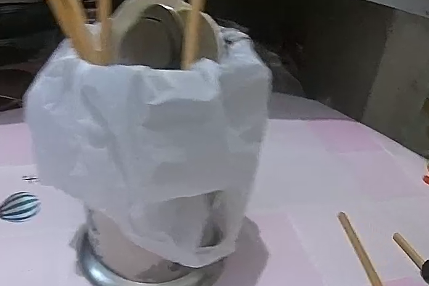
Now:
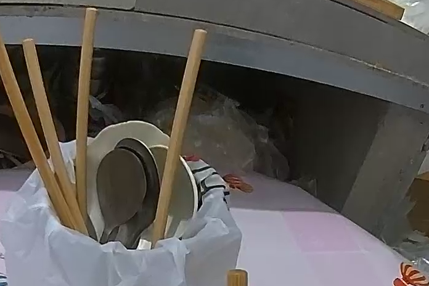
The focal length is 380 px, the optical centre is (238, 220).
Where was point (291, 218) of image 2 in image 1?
[313, 126]
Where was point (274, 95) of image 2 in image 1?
[281, 28]
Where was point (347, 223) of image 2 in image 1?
[368, 129]
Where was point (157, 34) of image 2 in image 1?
out of view
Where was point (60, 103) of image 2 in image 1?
hidden
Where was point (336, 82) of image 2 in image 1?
out of view
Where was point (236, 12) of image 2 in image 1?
out of view
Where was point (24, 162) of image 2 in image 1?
hidden
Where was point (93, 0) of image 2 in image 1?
out of view
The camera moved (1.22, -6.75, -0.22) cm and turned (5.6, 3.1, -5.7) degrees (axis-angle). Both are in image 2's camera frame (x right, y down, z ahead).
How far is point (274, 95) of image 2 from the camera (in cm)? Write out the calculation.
Match in image 1: (281, 28)
Lens distortion: too large to triangulate
Depth ≈ 84.6 cm
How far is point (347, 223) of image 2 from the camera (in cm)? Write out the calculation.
Match in image 1: (368, 129)
Lens distortion: too large to triangulate
Depth ≈ 56.1 cm
